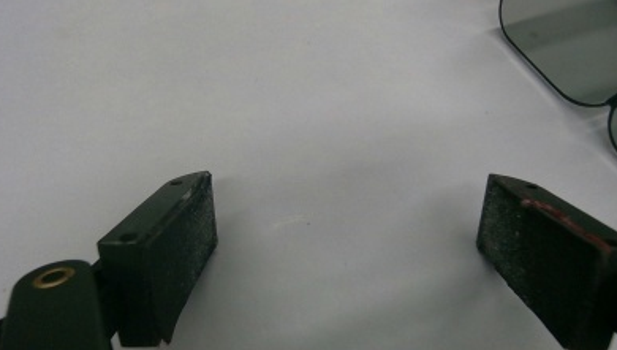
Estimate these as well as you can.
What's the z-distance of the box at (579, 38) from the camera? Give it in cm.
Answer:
14.1cm
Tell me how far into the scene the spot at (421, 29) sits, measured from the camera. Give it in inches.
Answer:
5.8in
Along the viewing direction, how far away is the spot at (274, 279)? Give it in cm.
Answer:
9.9cm
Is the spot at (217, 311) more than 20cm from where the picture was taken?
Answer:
no
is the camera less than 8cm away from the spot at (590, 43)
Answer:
no
